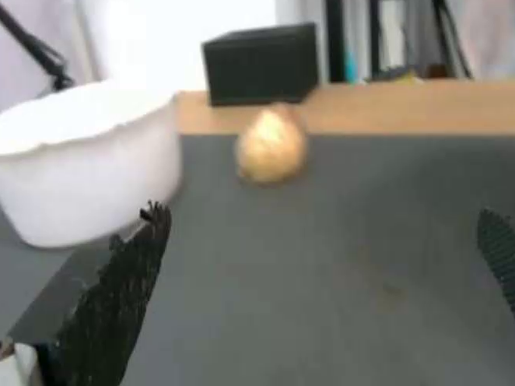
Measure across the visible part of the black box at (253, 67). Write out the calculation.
Real size ≈ 21.8 cm
Edges: (206, 73), (316, 61)
Apparent size = sqrt((316 - 206)^2 + (73 - 61)^2) = 111 px
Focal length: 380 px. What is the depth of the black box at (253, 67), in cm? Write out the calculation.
Depth = focal length * real size / apparent size = 380 * 21.8 / 111 = 74.6 cm
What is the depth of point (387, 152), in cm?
46.9
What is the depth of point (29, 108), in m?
0.477
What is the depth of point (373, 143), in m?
0.497
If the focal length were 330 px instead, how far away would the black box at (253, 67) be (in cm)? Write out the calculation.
Depth = focal length * real size / apparent size = 330 * 21.8 / 111 = 64.8 cm
